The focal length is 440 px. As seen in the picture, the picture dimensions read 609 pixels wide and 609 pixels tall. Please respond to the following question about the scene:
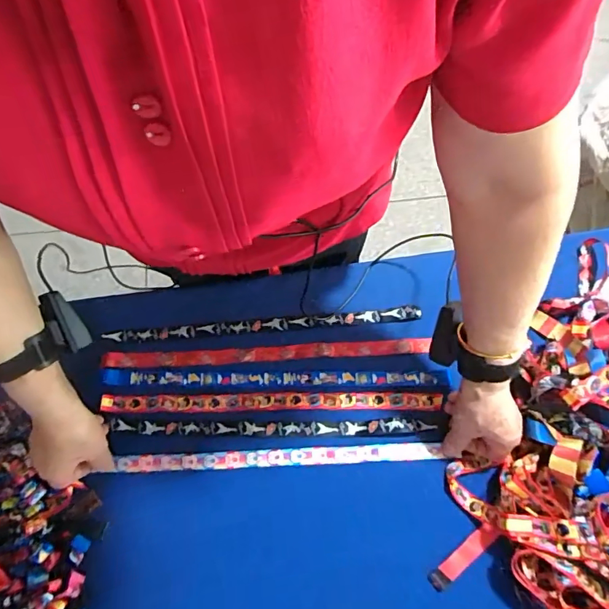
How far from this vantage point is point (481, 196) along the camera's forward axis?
33.4 centimetres

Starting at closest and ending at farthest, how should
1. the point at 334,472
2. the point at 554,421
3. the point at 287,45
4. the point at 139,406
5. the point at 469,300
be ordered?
the point at 287,45, the point at 469,300, the point at 554,421, the point at 139,406, the point at 334,472

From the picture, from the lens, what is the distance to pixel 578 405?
0.503m

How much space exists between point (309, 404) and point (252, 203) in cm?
39.8

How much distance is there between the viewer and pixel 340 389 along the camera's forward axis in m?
0.590

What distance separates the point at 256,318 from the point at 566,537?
43.3 centimetres

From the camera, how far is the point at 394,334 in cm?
60.9

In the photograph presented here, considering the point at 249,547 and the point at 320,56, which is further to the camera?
the point at 249,547

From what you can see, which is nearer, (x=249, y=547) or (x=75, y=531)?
(x=75, y=531)

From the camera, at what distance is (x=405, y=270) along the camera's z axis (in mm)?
642

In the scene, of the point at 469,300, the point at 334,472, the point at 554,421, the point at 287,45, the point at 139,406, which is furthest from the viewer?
the point at 334,472

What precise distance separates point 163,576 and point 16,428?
10.66 inches

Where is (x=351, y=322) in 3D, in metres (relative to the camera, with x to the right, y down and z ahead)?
(0.066, 0.024, 0.623)

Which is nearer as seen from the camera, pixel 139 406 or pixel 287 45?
pixel 287 45

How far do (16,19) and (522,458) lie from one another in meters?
0.583

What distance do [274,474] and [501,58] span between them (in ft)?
2.064

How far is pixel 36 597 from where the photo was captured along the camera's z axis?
0.476 m

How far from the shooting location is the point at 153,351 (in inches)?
24.03

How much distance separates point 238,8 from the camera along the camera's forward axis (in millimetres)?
158

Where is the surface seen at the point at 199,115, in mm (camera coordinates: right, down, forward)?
(-45, -82, 185)

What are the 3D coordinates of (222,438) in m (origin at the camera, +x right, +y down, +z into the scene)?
(-0.107, 0.172, 0.570)

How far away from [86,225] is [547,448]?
53.9 cm

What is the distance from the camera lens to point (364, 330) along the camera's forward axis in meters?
0.616
